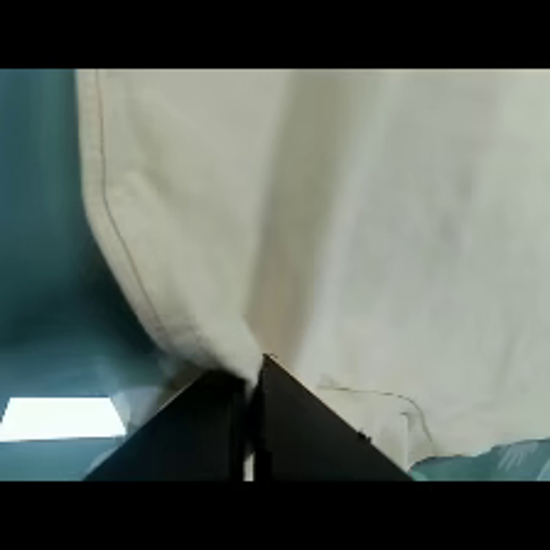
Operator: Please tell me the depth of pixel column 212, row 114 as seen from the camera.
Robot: About 14.7 centimeters.
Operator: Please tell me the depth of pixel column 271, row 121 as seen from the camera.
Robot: About 16.0 centimeters.
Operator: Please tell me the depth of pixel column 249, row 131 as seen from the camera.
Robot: About 15.7 centimeters.
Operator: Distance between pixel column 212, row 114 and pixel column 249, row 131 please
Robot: About 1.3 centimeters.
